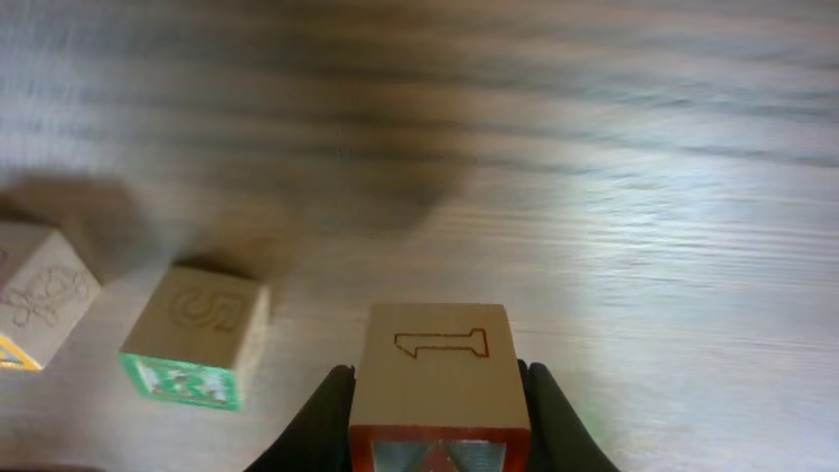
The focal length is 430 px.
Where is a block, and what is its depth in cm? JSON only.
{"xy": [438, 417], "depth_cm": 6.9}
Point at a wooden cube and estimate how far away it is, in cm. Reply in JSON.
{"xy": [47, 282], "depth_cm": 11.8}
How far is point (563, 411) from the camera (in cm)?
6.8
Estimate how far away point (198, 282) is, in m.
0.127
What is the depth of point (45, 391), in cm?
20.4
